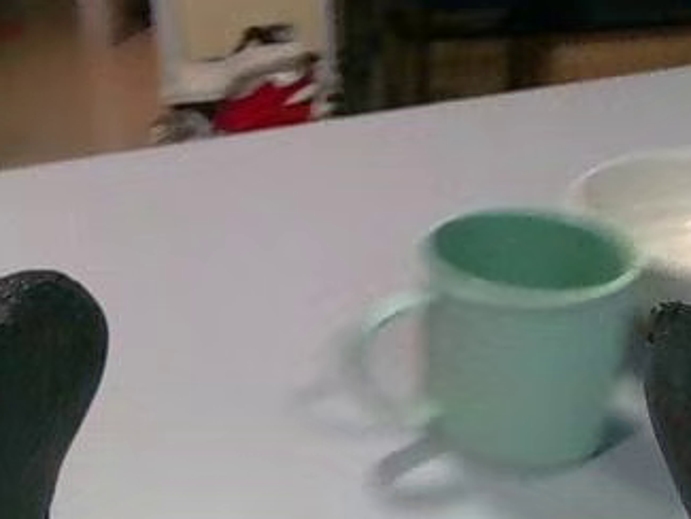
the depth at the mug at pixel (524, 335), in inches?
About 13 inches.
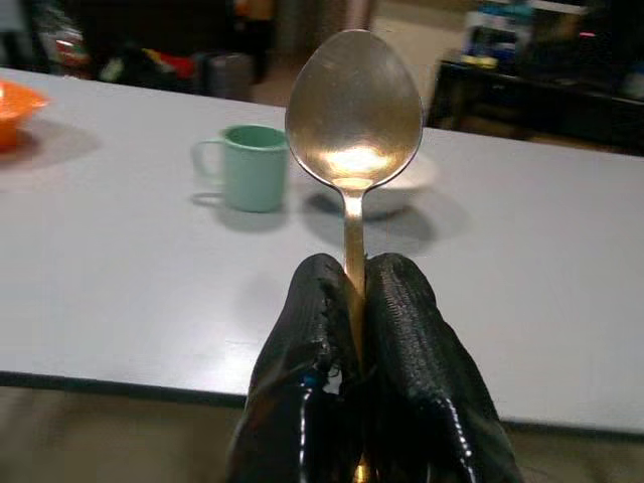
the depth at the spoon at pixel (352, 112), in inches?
About 5 inches.
